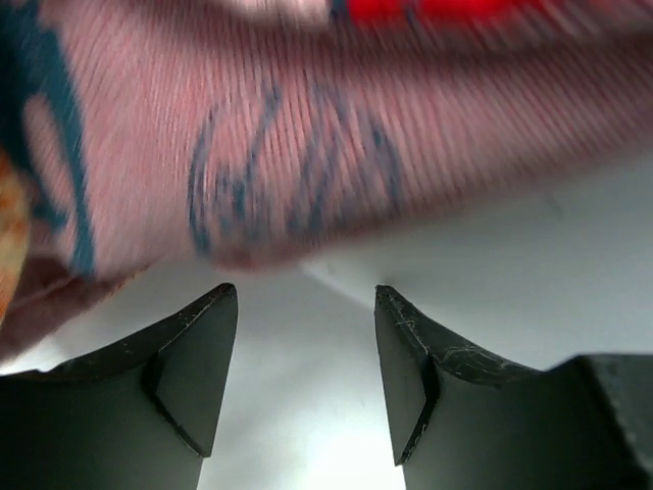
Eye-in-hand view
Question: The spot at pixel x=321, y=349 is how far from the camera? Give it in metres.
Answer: 0.318m.

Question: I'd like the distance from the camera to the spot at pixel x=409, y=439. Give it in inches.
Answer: Close to 3.7in.

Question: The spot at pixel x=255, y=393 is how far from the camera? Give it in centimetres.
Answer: Roughly 29.5cm.

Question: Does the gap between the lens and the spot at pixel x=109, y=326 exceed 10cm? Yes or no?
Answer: Yes.

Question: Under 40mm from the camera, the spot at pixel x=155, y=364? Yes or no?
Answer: No.

